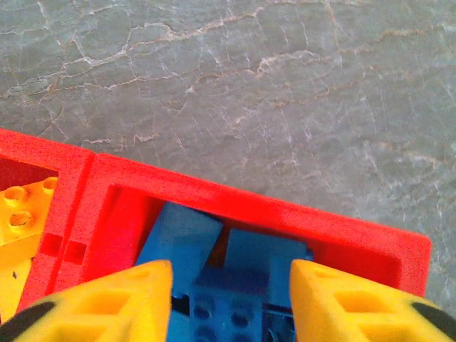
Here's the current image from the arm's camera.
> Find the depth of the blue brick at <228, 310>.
approx. 11.8 centimetres
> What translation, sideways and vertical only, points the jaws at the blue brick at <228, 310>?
left: 0.1 centimetres; down: 3.3 centimetres
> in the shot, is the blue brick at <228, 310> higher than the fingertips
no
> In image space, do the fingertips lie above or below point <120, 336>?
above
